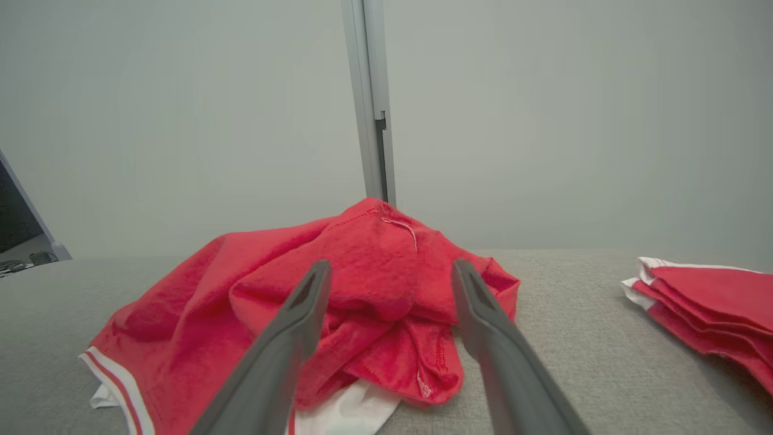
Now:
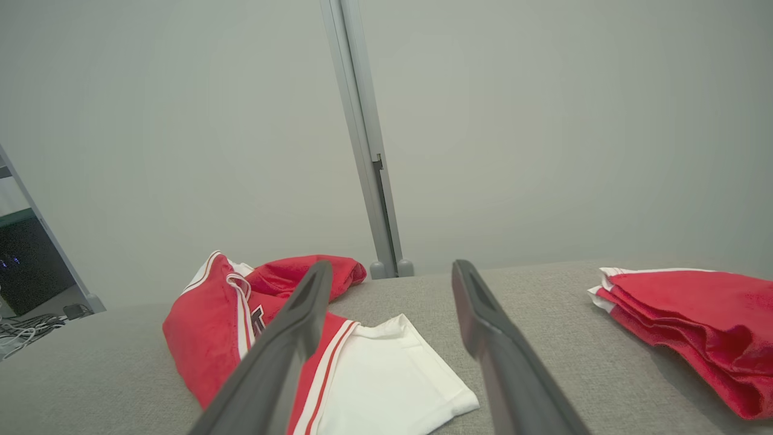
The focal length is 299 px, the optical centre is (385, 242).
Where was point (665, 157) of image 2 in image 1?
[690, 148]
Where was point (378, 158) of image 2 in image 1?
[382, 116]
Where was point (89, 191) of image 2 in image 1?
[53, 126]
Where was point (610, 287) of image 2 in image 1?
[650, 281]
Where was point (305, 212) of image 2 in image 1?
[295, 171]
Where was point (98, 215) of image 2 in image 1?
[63, 155]
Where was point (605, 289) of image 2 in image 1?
[644, 282]
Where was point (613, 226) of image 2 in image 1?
[624, 216]
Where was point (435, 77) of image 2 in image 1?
[456, 27]
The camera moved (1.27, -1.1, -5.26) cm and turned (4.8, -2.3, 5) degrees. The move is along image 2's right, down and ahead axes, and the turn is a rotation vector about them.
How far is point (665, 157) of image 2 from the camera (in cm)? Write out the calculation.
Match in image 1: (690, 148)
Lens distortion: too large to triangulate
Estimated depth: about 55.3 cm
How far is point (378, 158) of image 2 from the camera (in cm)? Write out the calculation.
Match in image 1: (382, 116)
Lens distortion: small
With the camera's turn undone = (382, 116) rotated by (-4.8, 2.3, -5) degrees = (384, 145)
Shift in y = 145 - 158 = -13 px
Pixels from centre = 145 - 242 = -97 px
Depth = (focal length * move down - pixels from centre * move ahead) / shift = (299 * (-1.1) - (-97) * (-5.26)) / (-13) = (-328.9 - 510.22) / (-13) = -839.12 / (-13) = 64.5 cm
